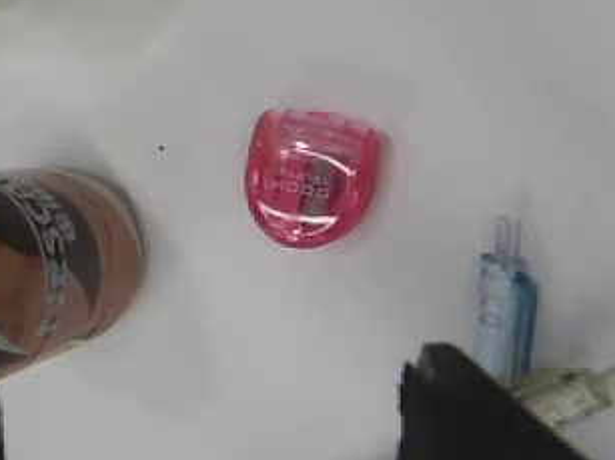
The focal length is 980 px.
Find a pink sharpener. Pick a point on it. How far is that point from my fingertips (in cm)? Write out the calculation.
Where the fingertips would meet: pixel (195, 376), depth: about 12.1 cm
Pink sharpener: pixel (315, 179), depth: about 28.0 cm
Ahead = object depth - fingertip depth = 28.0 - 12.1 = 15.9 cm
Right of the fingertips: about 3.3 cm
Down from the fingertips: about -2.3 cm
Straight-line distance = sqrt(ahead^2 + right^2 + down^2) = sqrt(15.9^2 + 3.3^2 + (-2.3)^2) = 16.4 cm
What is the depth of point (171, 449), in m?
0.319
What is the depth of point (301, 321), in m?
0.303
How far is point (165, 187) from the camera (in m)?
0.319
